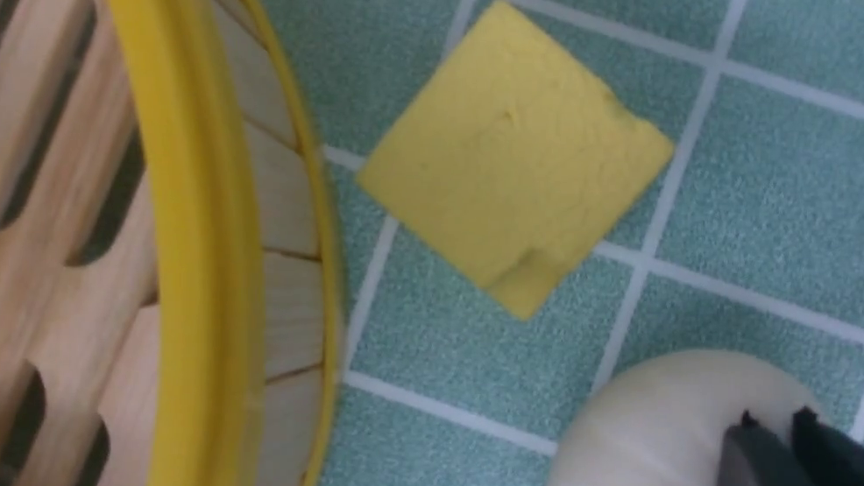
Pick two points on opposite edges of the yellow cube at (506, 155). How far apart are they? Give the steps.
Actual size ≈ 3.7 cm
Opposite edges: (423, 87), (604, 236)
Size in the image = √((604 − 423)² + (236 − 87)²) = 234 px
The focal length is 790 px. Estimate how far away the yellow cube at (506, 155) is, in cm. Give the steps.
Distance = focal length × actual size / size in the image = 790 × 3.7 / 234 = 12.5 cm
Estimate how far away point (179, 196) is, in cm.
9.4
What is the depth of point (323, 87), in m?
0.161
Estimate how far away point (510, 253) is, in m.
0.127
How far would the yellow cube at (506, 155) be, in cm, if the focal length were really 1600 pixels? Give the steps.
Distance = focal length × actual size / size in the image = 1600 × 3.7 / 234 = 25.3 cm
